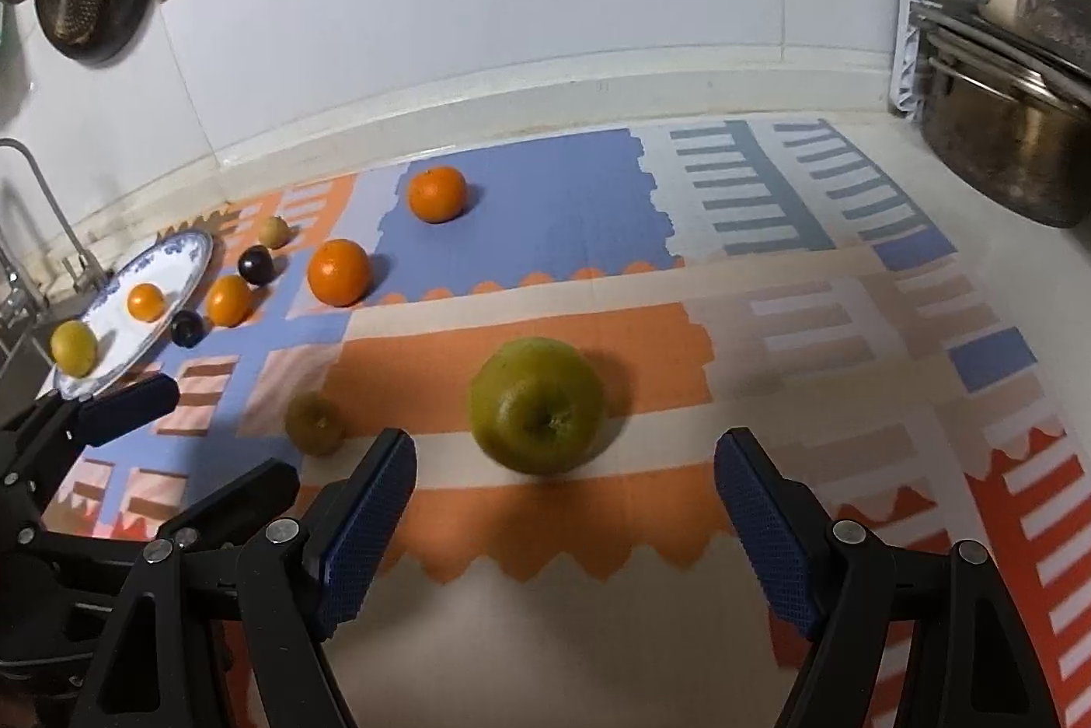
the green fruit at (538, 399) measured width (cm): 4.6
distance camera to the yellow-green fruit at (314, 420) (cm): 17.8
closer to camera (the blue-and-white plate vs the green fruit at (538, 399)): green fruit
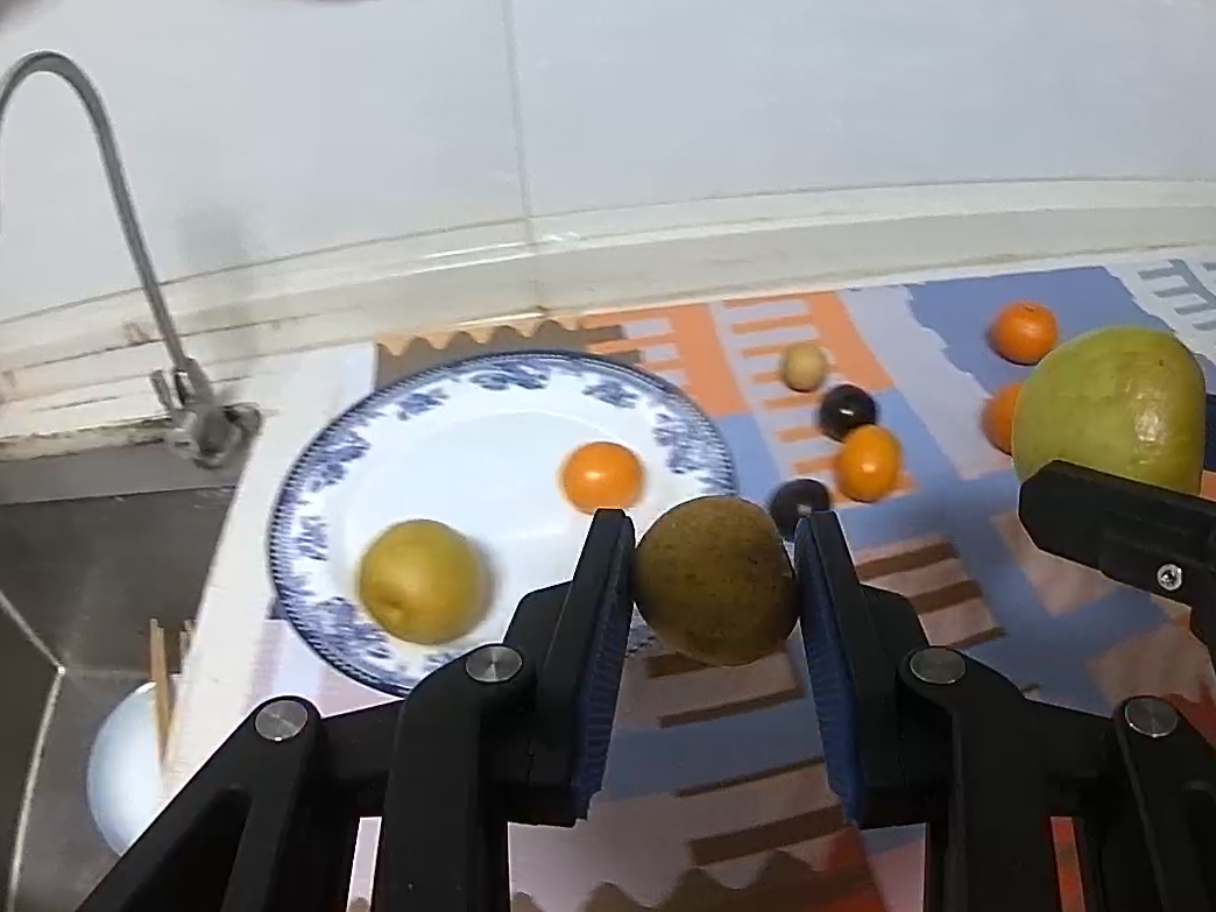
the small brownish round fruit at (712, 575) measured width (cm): 2.5
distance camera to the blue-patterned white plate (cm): 34.8
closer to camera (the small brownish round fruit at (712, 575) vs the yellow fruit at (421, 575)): small brownish round fruit
